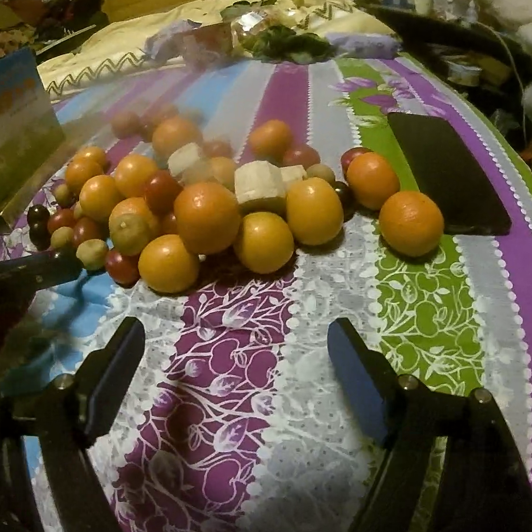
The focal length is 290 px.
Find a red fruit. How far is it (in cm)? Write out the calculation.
Pixel: (162, 189)
Opposite edges: (149, 206), (175, 179)
Apparent size = sqrt((175 - 149)**2 + (206 - 179)**2) = 37 px
True size ~ 2.5 cm
Distance from the camera = focal length * true size / apparent size = 290 * 2.5 / 37 = 19.6 cm
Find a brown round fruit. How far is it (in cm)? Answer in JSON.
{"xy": [63, 216], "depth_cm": 23.4}
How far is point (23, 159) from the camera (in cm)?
27.9
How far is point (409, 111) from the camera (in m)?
0.259
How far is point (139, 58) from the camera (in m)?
0.595
